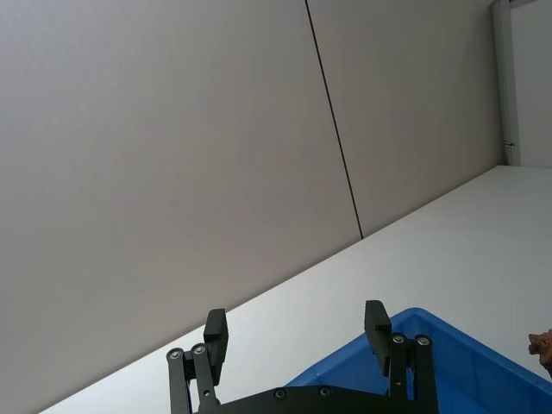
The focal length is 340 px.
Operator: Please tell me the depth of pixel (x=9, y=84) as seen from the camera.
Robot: Roughly 38.3 centimetres.
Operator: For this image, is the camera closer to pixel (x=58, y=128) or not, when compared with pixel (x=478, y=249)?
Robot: Yes.
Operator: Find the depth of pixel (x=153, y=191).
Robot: Roughly 46.8 centimetres.
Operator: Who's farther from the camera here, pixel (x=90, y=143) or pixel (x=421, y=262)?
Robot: Pixel (x=421, y=262).
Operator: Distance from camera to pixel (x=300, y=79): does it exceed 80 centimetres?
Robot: No.
